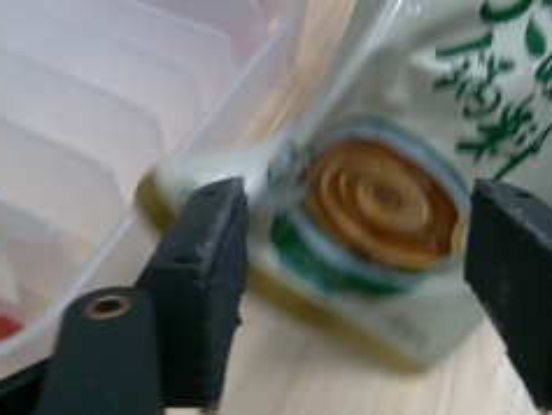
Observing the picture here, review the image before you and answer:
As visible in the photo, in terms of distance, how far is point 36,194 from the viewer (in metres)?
0.198

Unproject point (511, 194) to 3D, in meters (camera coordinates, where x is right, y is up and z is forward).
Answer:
(0.044, 0.002, 0.092)

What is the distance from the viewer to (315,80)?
0.919 feet

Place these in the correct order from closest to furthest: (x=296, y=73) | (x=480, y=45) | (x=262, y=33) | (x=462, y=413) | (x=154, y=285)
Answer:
(x=154, y=285)
(x=480, y=45)
(x=462, y=413)
(x=262, y=33)
(x=296, y=73)

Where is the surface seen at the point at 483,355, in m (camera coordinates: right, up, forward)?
(0.081, -0.058, 0.193)

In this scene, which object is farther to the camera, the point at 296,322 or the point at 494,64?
the point at 296,322

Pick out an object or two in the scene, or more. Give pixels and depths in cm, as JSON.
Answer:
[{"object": "pouch", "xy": [473, 94], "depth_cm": 13.1}]

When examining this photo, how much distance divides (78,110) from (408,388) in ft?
0.619

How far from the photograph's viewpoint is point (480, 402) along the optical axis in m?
0.184

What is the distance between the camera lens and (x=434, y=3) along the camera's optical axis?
4.91 inches

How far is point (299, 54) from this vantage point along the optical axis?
0.292m

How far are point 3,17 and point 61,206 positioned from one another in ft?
0.350

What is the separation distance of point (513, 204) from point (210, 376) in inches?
2.35

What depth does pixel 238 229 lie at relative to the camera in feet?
0.319

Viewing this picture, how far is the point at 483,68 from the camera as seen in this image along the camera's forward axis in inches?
5.06

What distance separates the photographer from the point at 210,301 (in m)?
0.077
